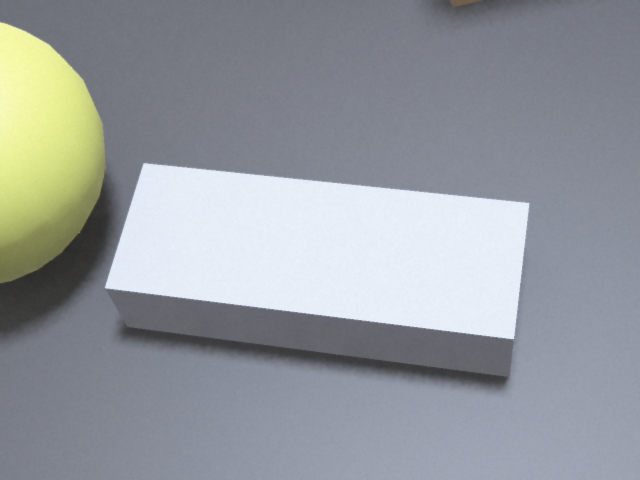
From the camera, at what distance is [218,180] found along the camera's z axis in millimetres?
313

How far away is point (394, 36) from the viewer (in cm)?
36.3

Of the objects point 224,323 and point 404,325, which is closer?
point 404,325

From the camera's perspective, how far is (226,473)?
29.5 centimetres

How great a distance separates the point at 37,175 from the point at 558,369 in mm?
146

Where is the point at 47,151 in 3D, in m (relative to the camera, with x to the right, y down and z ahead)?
(-0.070, -0.023, 0.289)

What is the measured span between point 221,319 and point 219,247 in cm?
1.9

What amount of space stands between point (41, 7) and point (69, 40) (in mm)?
19

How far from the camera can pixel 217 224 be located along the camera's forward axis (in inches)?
12.03

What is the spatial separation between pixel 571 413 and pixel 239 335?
0.092 m

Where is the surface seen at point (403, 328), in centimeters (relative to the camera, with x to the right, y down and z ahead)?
(2.1, 2.3, 28.7)

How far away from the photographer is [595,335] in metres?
0.304

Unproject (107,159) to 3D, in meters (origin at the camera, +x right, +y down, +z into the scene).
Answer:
(-0.066, -0.025, 0.350)

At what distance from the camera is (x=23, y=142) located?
11.18 inches

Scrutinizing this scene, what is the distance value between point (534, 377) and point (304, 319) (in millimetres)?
64

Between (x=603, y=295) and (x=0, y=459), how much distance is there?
0.560ft

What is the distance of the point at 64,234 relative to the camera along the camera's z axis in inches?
12.02

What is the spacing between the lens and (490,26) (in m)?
0.361

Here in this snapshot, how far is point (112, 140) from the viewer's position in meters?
0.354
